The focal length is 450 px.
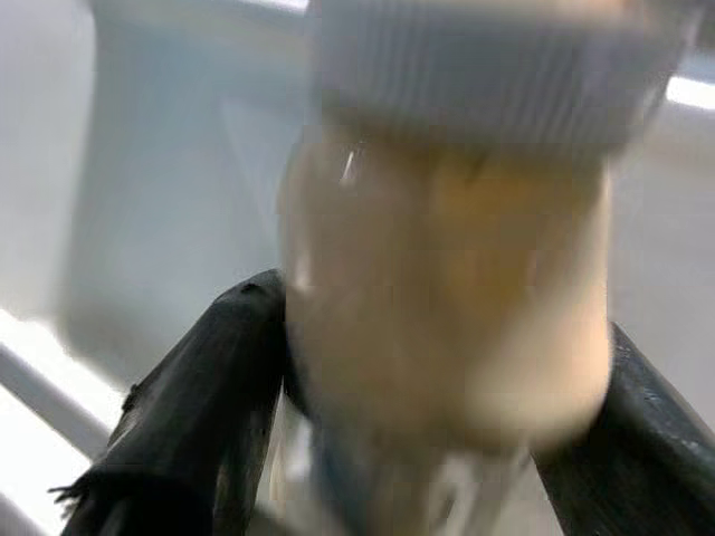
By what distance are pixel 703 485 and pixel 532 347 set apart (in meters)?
0.025

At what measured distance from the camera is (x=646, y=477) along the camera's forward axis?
5.8 cm

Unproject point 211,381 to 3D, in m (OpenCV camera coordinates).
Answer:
(-0.020, 0.016, 0.062)

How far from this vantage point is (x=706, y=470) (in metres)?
0.053

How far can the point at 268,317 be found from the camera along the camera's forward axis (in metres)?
0.060

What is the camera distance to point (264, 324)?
6.1cm

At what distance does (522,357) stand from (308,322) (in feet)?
0.089

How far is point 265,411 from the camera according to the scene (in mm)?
73

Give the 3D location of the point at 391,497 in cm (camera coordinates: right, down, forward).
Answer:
(0.5, 3.4, 6.4)

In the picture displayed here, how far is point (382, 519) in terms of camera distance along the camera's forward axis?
6.7cm

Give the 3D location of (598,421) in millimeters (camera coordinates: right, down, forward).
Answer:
(33, 22, 61)

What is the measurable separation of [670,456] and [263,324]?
0.055 m

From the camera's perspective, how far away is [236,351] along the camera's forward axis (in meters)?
0.065

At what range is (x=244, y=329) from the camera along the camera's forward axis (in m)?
0.066

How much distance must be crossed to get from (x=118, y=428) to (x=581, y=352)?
0.193 feet

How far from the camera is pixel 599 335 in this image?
5.7 centimetres
